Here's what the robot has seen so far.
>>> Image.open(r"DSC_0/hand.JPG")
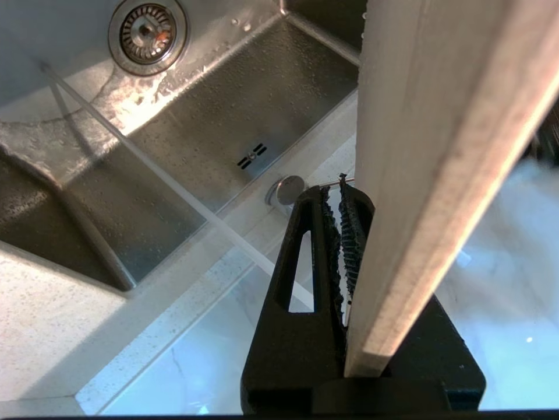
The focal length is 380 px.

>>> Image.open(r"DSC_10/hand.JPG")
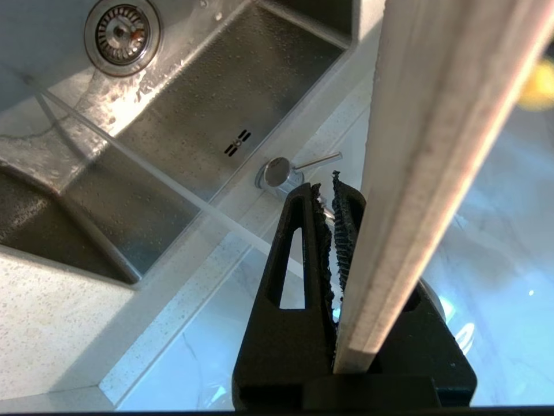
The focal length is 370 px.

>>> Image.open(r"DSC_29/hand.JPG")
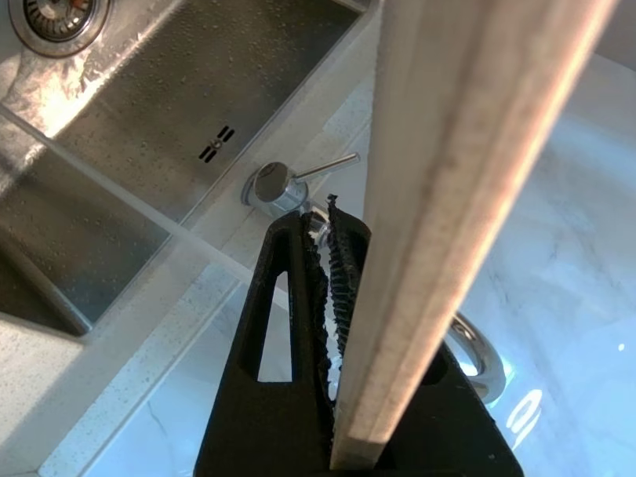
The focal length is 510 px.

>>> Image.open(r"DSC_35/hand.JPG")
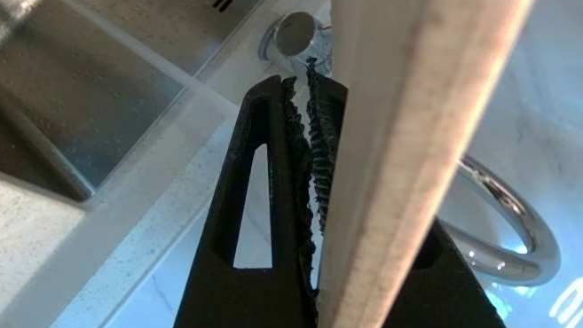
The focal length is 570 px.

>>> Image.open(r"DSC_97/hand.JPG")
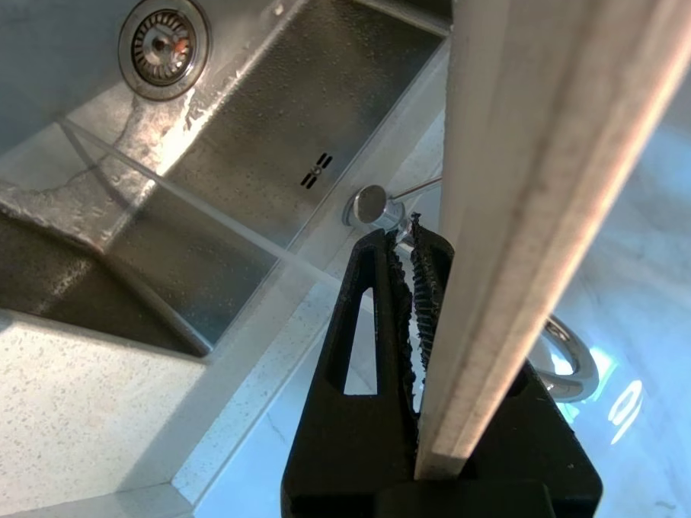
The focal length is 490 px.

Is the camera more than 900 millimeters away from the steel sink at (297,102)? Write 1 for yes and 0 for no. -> 0
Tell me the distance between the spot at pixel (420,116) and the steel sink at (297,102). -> Approx. 157 millimeters.
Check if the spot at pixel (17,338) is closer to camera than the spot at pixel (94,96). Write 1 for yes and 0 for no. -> 1
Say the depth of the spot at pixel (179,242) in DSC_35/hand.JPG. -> Approx. 604 millimeters.
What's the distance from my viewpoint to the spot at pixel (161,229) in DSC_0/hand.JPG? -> Approx. 533 millimeters.
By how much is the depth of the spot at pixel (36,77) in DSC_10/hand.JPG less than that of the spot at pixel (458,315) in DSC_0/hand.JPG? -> 74 millimeters.
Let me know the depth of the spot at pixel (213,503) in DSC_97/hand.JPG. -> Approx. 589 millimeters.
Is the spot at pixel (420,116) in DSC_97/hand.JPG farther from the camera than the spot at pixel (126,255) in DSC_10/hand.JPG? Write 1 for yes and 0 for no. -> 1
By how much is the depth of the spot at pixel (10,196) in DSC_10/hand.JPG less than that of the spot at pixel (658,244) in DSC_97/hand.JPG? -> 138 millimeters.
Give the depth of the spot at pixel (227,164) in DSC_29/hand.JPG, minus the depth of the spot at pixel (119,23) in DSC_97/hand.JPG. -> 79 millimeters.
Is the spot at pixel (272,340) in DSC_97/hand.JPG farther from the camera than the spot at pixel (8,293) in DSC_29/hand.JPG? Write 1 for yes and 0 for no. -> 1
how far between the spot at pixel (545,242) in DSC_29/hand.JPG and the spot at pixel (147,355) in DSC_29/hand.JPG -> Approx. 479 millimeters.
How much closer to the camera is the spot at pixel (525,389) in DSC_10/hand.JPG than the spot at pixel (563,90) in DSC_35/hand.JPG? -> 113 millimeters.
